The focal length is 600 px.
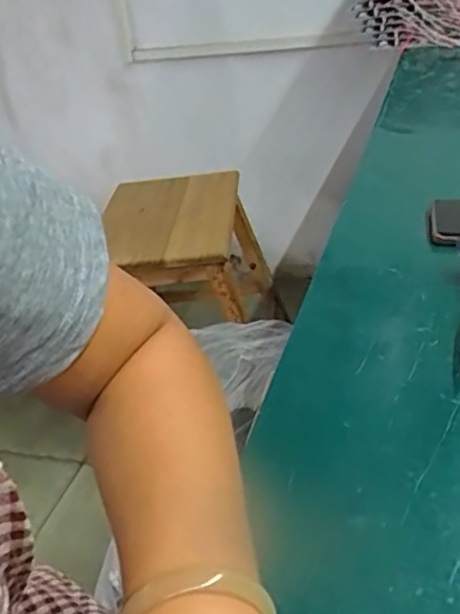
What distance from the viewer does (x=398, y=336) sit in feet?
1.426

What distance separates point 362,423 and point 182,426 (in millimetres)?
124

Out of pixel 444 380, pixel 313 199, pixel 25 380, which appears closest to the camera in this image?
pixel 25 380

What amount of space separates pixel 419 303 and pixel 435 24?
2.627 feet

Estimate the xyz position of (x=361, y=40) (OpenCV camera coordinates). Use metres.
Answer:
(0.261, -0.530, 1.179)

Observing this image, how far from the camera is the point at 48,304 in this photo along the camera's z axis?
26.3 centimetres

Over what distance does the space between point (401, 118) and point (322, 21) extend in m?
0.527

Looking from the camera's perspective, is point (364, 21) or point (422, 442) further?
point (364, 21)

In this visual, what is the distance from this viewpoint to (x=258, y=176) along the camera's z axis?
1663 mm

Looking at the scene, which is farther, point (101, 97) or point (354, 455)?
point (101, 97)

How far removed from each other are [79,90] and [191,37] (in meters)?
0.356

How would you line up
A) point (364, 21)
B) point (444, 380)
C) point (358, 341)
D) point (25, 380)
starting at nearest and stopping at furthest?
point (25, 380), point (444, 380), point (358, 341), point (364, 21)

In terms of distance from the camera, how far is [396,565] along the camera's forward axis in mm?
291

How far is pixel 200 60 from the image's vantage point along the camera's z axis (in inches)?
60.37

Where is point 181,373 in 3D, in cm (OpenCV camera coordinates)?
(-2.6, 3.5, 32.4)

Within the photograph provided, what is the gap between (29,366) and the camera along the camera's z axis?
276mm

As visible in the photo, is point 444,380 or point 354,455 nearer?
point 354,455

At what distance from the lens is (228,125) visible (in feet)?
5.333

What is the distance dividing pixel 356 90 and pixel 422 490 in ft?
3.707

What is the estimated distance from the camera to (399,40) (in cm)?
108.8

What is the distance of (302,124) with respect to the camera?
1486mm

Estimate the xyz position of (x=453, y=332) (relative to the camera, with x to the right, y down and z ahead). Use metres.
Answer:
(0.161, 0.018, 0.423)

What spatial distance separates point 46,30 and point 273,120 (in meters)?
0.628
